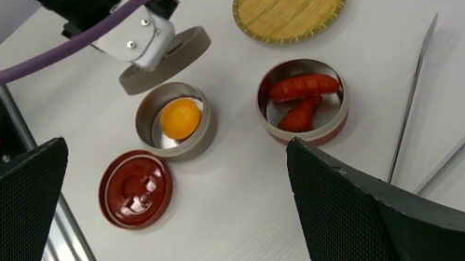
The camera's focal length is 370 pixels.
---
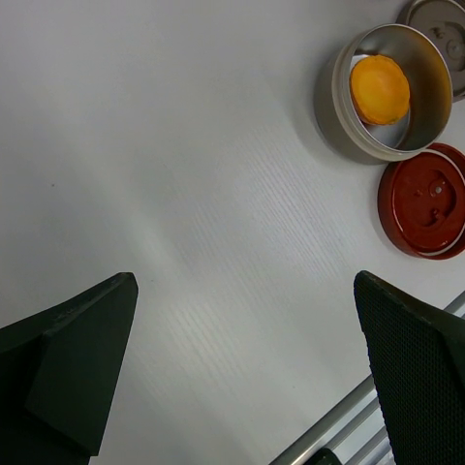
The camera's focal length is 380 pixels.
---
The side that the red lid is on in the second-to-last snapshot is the left.
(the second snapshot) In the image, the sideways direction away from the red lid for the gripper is left.
